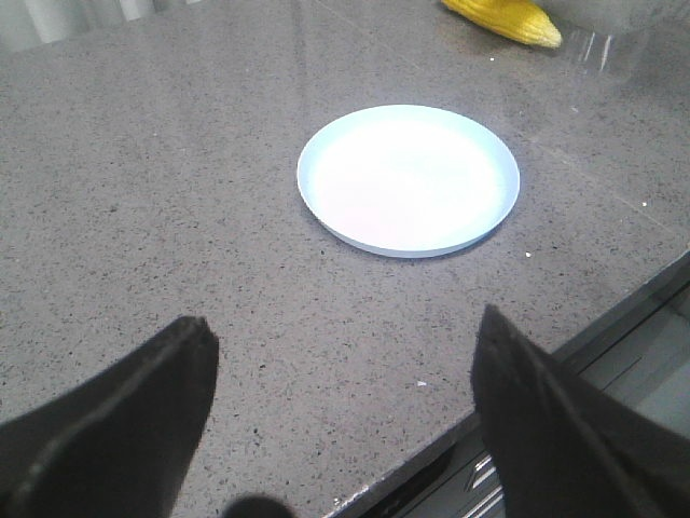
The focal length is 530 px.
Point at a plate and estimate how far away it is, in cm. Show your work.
Pixel: (405, 180)
Endpoints: (298, 181), (519, 181)
Apparent size = 519 - 298 = 221 px
Real size ≈ 17.8 cm
Distance from the camera = focal length · real size / apparent size = 530 · 17.8 / 221 = 42.7 cm
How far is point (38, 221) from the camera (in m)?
0.44
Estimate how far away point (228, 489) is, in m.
0.29
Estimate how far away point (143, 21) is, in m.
0.68
